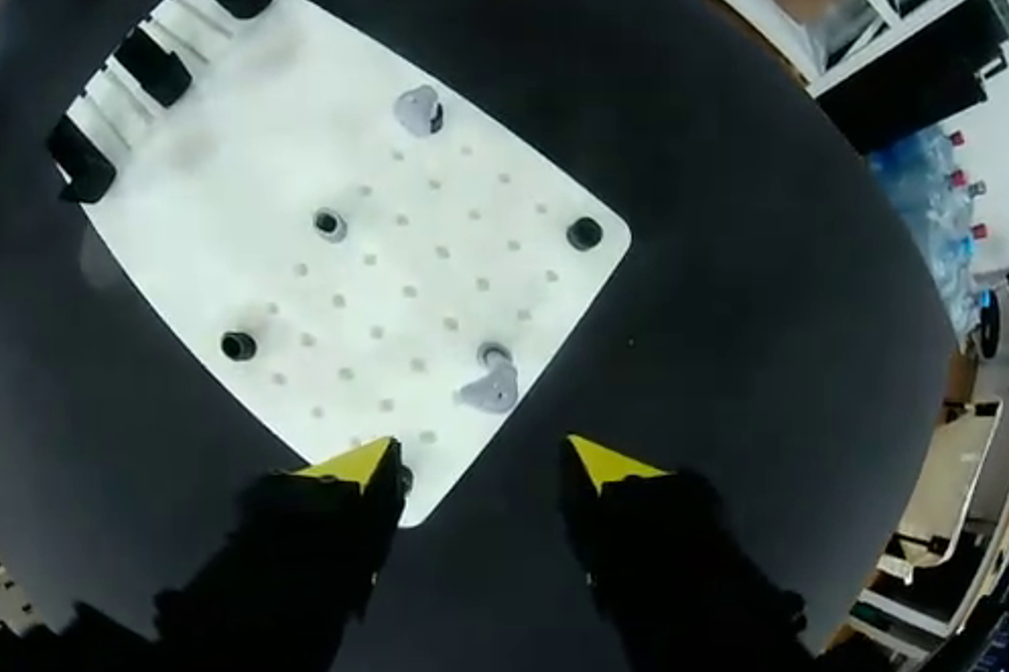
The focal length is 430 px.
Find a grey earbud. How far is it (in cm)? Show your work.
Position in the image: (488, 380)
Opposite edges: (479, 410), (510, 357)
Size in the image = sqrt((510 - 479)^2 + (410 - 357)^2) = 61 px
Actual size ≈ 2.0 cm
Distance from the camera = focal length * actual size / size in the image = 430 * 2.0 / 61 = 14.1 cm
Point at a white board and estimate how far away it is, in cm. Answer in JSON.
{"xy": [423, 232], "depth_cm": 16.5}
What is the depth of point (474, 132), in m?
0.17
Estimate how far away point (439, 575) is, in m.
0.16
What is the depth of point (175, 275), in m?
0.15
